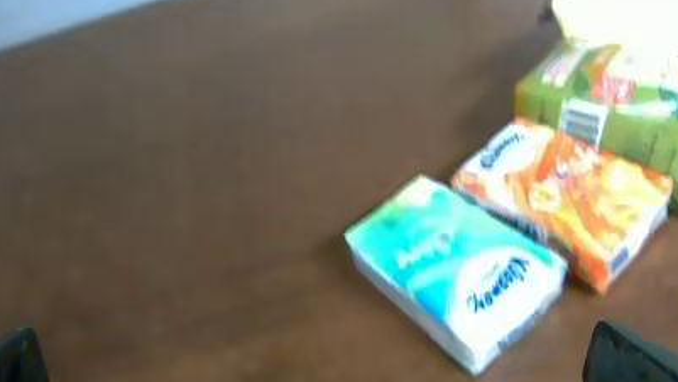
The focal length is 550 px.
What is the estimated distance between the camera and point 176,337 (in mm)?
262

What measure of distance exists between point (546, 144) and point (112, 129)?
1.016 ft

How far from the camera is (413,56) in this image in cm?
38.4

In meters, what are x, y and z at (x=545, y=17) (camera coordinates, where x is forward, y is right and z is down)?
(0.355, 0.134, -0.113)

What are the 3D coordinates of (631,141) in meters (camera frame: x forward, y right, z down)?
(0.243, 0.128, -0.022)

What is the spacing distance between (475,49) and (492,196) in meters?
0.162

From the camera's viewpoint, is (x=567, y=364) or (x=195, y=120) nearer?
(x=567, y=364)

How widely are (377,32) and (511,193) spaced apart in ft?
0.717

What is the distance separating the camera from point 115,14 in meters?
0.563

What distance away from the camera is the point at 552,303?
232mm

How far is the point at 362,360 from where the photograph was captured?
23.3 centimetres

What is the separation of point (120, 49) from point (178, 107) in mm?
142

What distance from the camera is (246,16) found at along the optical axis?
48.8cm

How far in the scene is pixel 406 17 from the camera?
0.421 m

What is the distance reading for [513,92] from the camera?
1.091ft

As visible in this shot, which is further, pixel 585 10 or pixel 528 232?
pixel 585 10

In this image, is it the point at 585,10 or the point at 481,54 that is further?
the point at 481,54
